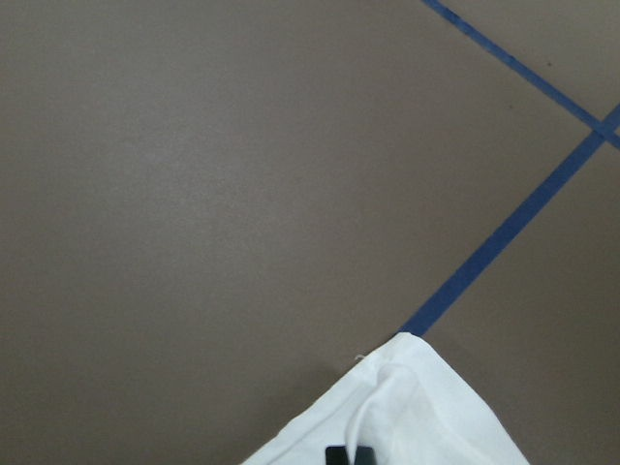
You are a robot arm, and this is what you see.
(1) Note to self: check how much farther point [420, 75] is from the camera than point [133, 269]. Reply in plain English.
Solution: Measured from the camera, point [420, 75] sits behind point [133, 269] by 7.9 cm.
